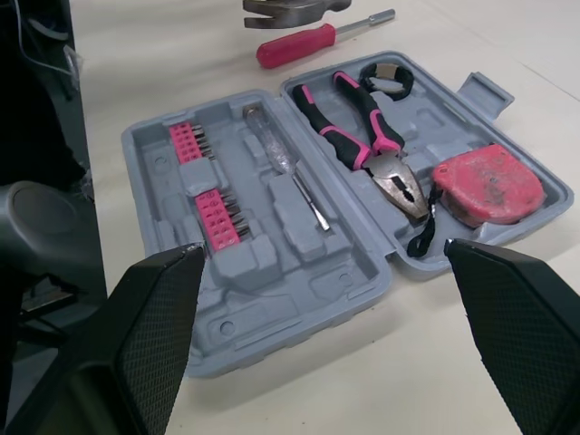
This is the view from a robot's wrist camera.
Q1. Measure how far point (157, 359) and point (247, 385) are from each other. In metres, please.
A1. 0.131m

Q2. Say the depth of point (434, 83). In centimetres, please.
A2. The depth is 29.4cm.

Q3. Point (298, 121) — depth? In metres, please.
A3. Somewhere near 0.271m.

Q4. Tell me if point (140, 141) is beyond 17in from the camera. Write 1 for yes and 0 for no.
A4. 0

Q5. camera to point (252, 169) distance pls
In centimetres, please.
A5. It's 26.7cm away.

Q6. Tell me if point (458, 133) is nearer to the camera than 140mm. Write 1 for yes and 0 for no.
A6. 0

